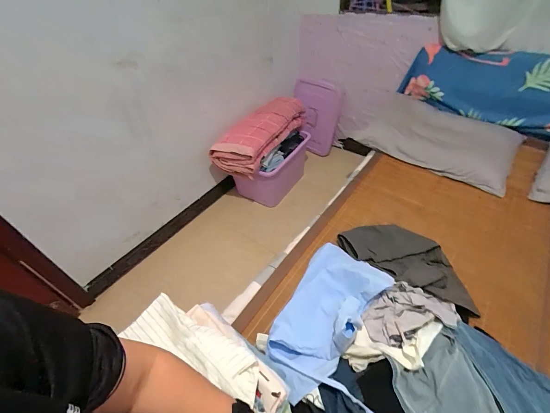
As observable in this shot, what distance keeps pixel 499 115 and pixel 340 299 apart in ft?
4.320

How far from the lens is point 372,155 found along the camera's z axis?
144.9cm

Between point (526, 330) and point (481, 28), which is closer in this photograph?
point (526, 330)

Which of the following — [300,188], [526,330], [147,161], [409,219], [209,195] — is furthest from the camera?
[300,188]

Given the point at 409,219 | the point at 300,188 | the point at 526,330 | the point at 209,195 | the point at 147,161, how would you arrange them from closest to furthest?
the point at 526,330
the point at 409,219
the point at 147,161
the point at 209,195
the point at 300,188

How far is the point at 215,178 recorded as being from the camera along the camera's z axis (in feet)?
5.720

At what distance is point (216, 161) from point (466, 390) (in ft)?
4.526

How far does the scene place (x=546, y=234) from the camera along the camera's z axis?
1.027 metres

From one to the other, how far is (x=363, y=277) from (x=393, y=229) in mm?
286

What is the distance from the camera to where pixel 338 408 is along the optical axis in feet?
1.949

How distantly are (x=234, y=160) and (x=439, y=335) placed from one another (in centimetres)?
118.5

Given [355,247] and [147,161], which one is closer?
[355,247]

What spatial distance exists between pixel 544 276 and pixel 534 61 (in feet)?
3.172

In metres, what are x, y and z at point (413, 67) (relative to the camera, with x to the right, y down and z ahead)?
(0.764, -0.769, 1.518)

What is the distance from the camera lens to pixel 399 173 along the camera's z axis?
4.318 feet

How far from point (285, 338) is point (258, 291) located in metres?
0.211

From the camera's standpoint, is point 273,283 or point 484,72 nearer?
point 273,283

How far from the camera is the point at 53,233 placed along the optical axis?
124.0 centimetres

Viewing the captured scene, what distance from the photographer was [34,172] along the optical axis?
43.08 inches

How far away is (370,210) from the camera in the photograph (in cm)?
116.0

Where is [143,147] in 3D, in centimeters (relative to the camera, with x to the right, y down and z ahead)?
(-57.1, -25.5, 119.6)

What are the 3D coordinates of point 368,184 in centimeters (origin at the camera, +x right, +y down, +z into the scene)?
(43.8, -10.3, 129.0)

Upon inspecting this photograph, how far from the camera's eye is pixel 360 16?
1.561m
